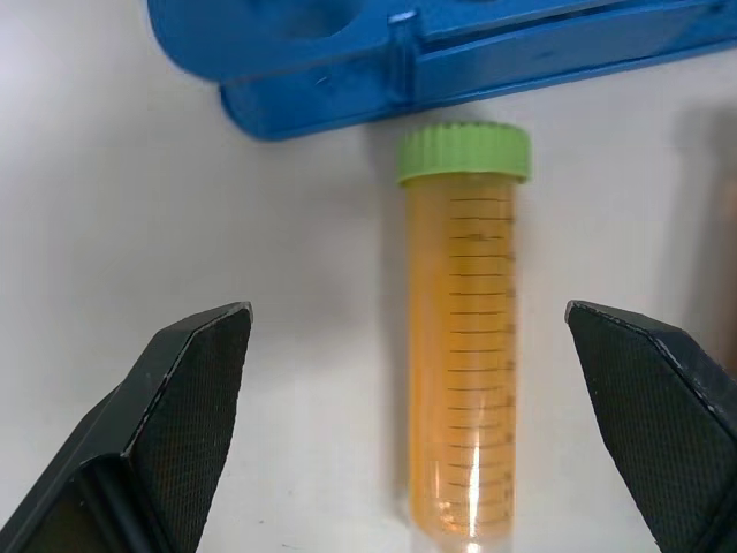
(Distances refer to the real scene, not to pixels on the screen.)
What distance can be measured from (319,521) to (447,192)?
104 mm

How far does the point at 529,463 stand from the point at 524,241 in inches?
2.53

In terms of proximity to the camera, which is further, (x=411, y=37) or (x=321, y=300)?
(x=321, y=300)

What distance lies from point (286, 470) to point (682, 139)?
150 millimetres

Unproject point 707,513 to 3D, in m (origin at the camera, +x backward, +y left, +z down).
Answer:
(-0.060, -0.045, 0.031)

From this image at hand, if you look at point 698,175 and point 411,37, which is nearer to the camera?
point 411,37

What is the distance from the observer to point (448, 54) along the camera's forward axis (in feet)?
0.345

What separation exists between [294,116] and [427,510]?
11.9 cm

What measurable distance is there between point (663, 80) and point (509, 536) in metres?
0.139

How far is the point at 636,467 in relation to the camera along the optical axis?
76 mm

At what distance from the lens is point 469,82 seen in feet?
0.408

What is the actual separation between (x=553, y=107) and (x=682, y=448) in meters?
0.100

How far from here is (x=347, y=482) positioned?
0.449 ft

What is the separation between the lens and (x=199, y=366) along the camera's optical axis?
2.91 inches

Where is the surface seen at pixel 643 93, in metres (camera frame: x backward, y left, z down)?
(-0.129, -0.078, -0.053)

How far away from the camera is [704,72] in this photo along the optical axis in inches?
5.02

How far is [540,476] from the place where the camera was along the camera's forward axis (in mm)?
130

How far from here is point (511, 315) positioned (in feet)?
0.416

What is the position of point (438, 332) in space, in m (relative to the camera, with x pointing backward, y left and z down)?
(-0.119, -0.018, 0.014)

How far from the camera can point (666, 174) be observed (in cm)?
12.8
